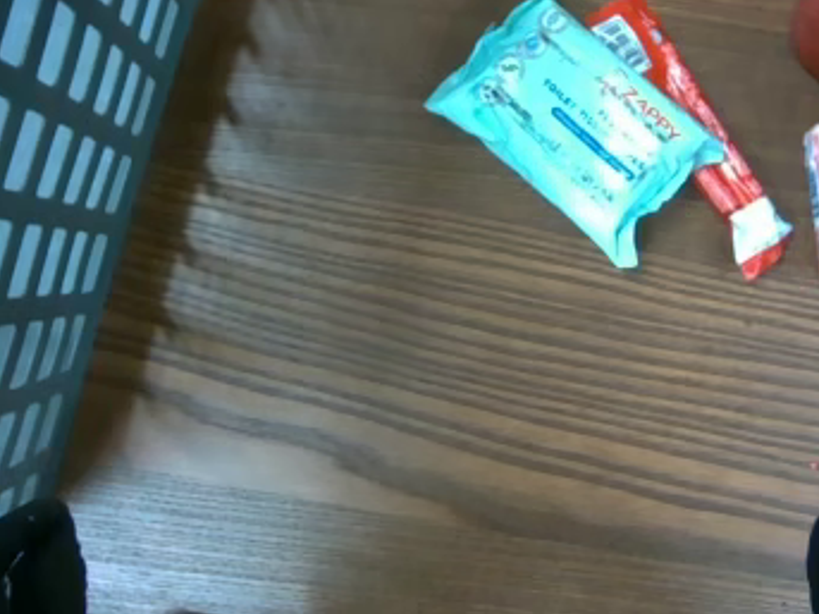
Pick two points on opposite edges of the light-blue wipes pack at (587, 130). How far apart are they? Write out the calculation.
Actual size ~ 11.4 cm
Edge pixels: (481, 38), (665, 199)
Size in pixels = sqrt((665 - 481)**2 + (199 - 38)**2) = 244 px
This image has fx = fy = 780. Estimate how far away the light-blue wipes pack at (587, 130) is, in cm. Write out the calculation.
Depth = focal length * actual size / size in pixels = 780 * 11.4 / 244 = 36.4 cm
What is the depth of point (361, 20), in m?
0.394
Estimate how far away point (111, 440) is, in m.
0.386
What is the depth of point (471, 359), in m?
0.384
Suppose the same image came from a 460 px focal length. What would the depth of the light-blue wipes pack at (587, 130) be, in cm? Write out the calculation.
Depth = focal length * actual size / size in pixels = 460 * 11.4 / 244 = 21.5 cm
